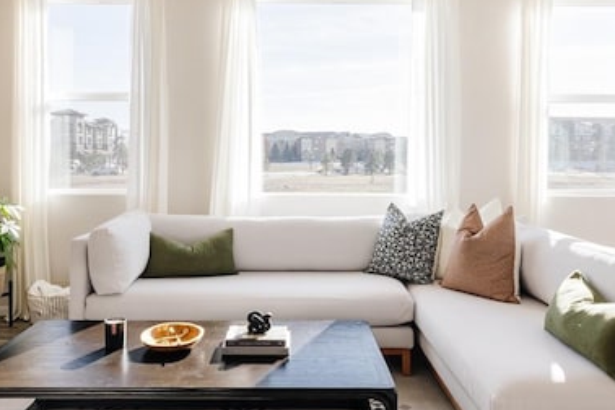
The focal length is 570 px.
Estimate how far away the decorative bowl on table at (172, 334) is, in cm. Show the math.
Endpoints: (140, 336), (203, 336)
Actual span ≈ 24.9 cm
Apparent span = 203 - 140 = 63 px
Depth = focal length × actual span / apparent span = 570 × 24.9 / 63 = 225.3 cm
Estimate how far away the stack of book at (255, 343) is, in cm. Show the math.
Endpoints: (222, 339), (291, 341)
Actual span ≈ 25.3 cm
Apparent span = √((291 - 222)² + (341 - 339)²) = 69 px
Depth = focal length × actual span / apparent span = 570 × 25.3 / 69 = 209.0 cm
